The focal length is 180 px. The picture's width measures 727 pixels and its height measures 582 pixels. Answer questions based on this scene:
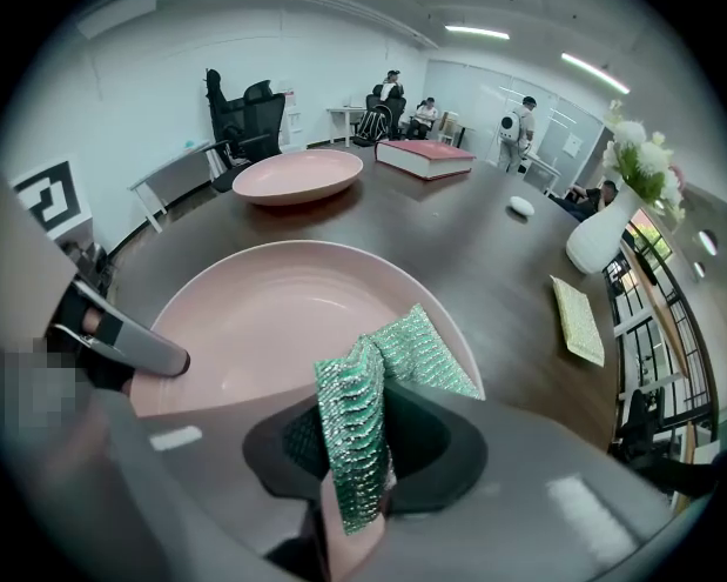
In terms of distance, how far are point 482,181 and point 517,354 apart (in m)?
0.492

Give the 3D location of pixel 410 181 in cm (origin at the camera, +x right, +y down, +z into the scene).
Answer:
(10.0, -23.5, 34.1)

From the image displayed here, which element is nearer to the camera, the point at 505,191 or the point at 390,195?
the point at 390,195

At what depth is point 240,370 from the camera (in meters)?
0.116

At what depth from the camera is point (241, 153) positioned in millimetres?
1600

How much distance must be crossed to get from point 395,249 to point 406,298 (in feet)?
0.297

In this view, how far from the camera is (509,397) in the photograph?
0.116 m

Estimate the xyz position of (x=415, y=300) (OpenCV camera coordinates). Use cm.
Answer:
(4.1, 0.7, 13.7)

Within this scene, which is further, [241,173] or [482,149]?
[482,149]

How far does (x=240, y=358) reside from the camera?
121 millimetres

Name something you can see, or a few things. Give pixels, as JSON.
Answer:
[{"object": "green scouring cloth", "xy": [383, 369]}]

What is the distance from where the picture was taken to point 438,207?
0.924 feet

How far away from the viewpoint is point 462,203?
0.300m

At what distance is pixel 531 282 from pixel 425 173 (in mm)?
301

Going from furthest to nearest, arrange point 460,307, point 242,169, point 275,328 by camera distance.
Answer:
point 242,169 > point 460,307 > point 275,328

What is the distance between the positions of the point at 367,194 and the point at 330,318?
246 mm

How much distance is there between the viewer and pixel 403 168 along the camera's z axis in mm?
370

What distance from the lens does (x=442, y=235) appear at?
0.769 feet
